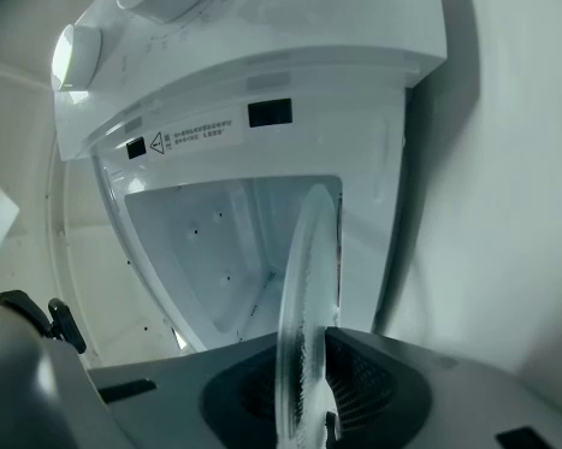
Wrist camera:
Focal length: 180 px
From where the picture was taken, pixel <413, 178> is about 9.2 centimeters away.
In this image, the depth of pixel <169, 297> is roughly 17.7 centimeters.
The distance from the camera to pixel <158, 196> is 16.6 centimeters.
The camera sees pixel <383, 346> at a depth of 6.6 centimeters.
